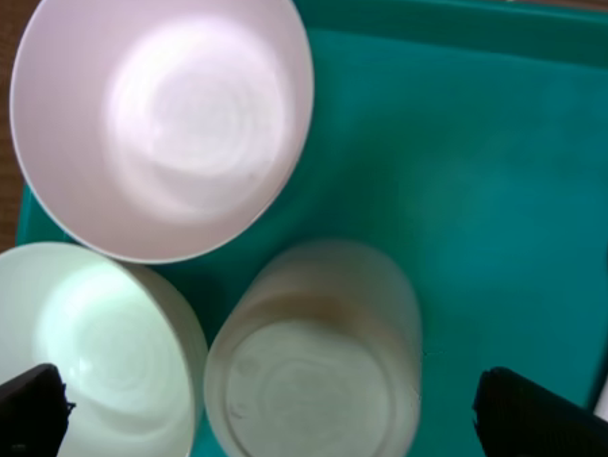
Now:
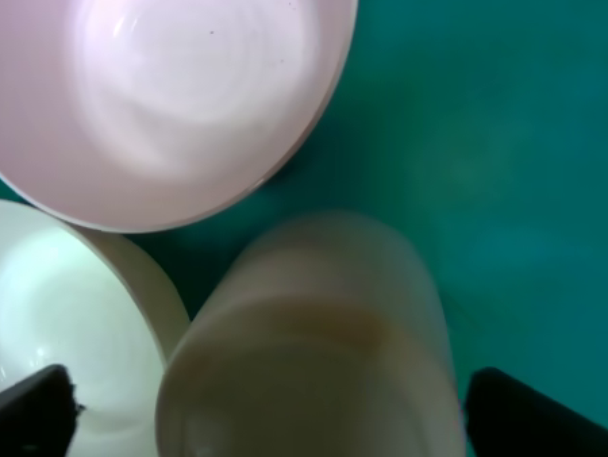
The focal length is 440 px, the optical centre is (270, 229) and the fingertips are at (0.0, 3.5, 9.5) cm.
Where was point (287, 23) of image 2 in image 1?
[270, 99]
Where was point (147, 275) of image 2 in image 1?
[172, 297]
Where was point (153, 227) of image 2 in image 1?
[176, 258]
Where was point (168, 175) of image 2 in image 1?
[185, 218]
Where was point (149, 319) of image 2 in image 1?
[176, 332]
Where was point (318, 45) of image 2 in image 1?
[293, 114]
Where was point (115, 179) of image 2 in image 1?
[144, 223]
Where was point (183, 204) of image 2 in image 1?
[197, 240]
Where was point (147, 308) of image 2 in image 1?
[175, 324]
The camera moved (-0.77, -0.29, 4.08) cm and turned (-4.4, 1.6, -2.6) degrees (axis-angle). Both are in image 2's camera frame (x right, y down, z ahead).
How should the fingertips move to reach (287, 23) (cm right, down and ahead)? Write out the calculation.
Same point in image 1: (270, 99)
Lens distortion: small
Without the rotation = (270, 99) rotated by (4.4, -1.6, 2.6) degrees = (264, 61)
Disparity in y = 61 − 23 = 38 px
Pixels from centre = 61 − 229 = -168 px
Depth = (focal length × move down − pixels from centre × move ahead) ÷ disparity = (440 × (-0.29) − (-168) × 4.08) ÷ 38 = (-127.6 − (-685.44)) ÷ 38 = 557.84 ÷ 38 = 14.7 cm
Right of the camera = (x − centre x) × depth ÷ focal length = (287 − 270) × 14.7 ÷ 440 = 0.6 cm
Down from the camera = (y − centre y) × depth ÷ focal length = (23 − 229) × 14.7 ÷ 440 = -6.9 cm
Offset = (right, down, depth) − fingertips = (0.6, -6.9, 14.7) − (0.0, 3.5, 9.5) = (0.6, -10.4, 5.2) cm
Between the fingers? no
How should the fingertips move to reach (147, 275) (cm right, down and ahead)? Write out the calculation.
Same point in image 1: (172, 297)
Lens distortion: small
Without the rotation = (172, 297) rotated by (4.4, -1.6, 2.6) degrees = (158, 258)
Disparity in y = 258 − 275 = -17 px
Pixels from centre = 258 − 229 = 29 px
Depth = (focal length × move down − pixels from centre × move ahead) ÷ disparity = (440 × (-0.29) − 29 × 4.08) ÷ (-17) = (-127.6 − 118.32) ÷ (-17) = -245.92 ÷ (-17) = 14.5 cm
Right of the camera = (x − centre x) × depth ÷ focal length = (147 − 270) × 14.5 ÷ 440 = -4.1 cm
Down from the camera = (y − centre y) × depth ÷ focal length = (275 − 229) × 14.5 ÷ 440 = 1.5 cm
Offset = (right, down, depth) − fingertips = (-4.1, 1.5, 14.5) − (0.0, 3.5, 9.5) = (-4.1, -2.0, 5.0) cm
Between the fingers? no
